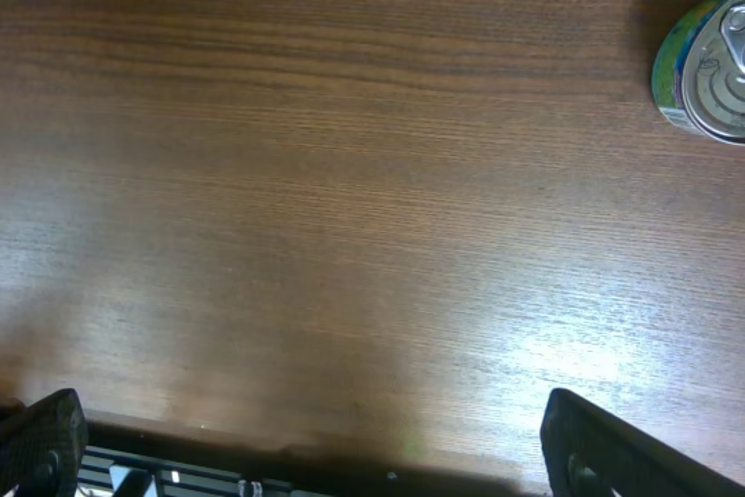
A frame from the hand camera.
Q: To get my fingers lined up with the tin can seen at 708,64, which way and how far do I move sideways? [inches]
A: Right: 7.3 in.
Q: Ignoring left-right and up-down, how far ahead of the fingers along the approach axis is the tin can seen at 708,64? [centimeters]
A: Approximately 15.8 cm.
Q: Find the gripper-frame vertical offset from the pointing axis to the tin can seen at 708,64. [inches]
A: Up: 2.5 in.
